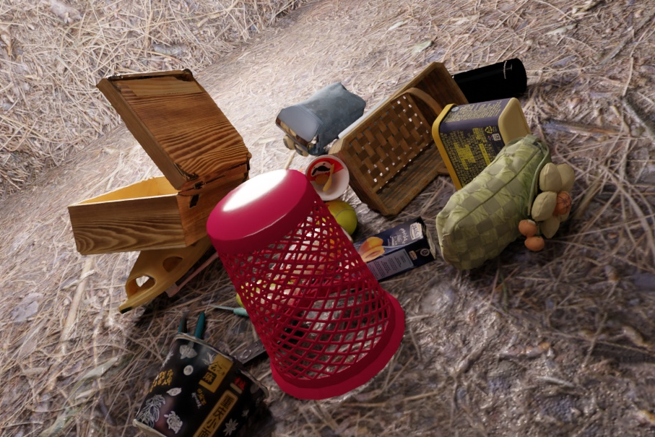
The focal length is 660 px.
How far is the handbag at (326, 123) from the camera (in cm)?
141.8
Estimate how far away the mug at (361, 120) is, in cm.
128.3
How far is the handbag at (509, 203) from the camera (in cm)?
80.9
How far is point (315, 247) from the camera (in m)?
0.96
